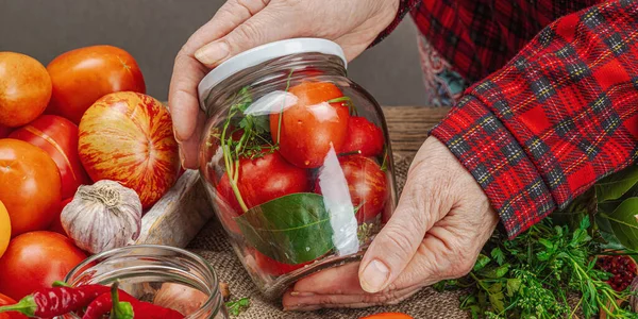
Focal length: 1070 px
From the camera, how far is the glass jar at pixel (295, 160), in cm?
Answer: 59.7 centimeters
From the camera, how far is the shirt cuff at pixel (496, 164), in cm?
Answer: 62.5 centimeters
From the camera, how far is the white jar lid at pixel (266, 56), in cm?
Answer: 60.9 centimeters
From the camera, how far is the red tomato at pixel (130, 145), in cm?
Answer: 66.4 centimeters
How wide does the hand have to open to take the red tomato at pixel (130, 145), in cm?
Answer: 6.4 centimeters
Planning a pinch grasp on the glass jar at pixel (295, 160): how wide is it, in cm?
Answer: 10.7 centimeters
